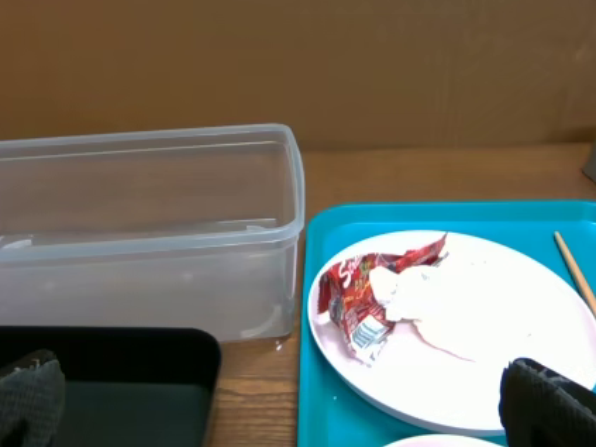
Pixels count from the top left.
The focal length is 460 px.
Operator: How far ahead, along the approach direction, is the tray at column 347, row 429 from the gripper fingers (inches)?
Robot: ~4.4 inches
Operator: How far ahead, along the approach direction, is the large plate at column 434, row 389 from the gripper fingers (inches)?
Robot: ~5.2 inches
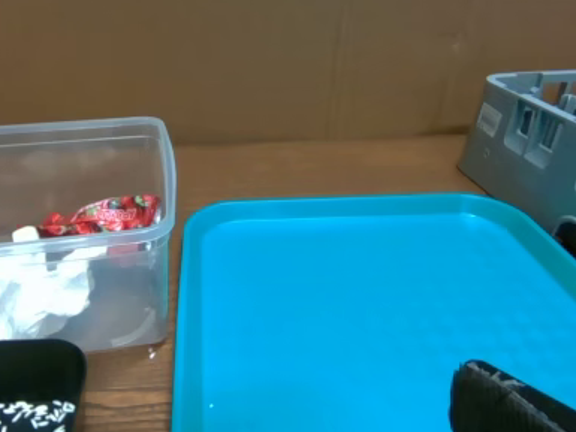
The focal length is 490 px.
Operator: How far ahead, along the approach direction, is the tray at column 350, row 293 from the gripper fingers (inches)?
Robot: ~9.0 inches
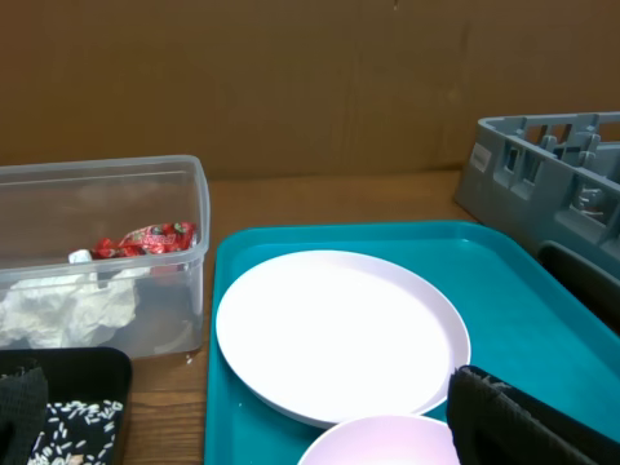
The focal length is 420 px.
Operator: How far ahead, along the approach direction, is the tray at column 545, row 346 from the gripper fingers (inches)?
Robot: ~7.1 inches
